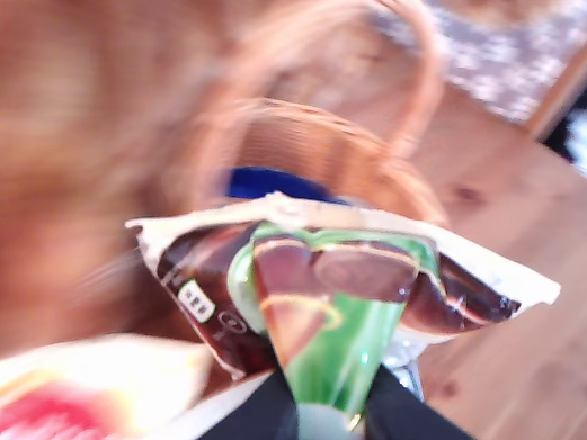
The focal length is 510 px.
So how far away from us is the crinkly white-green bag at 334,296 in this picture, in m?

0.124

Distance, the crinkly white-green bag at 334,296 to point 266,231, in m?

0.031

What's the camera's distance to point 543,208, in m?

0.567

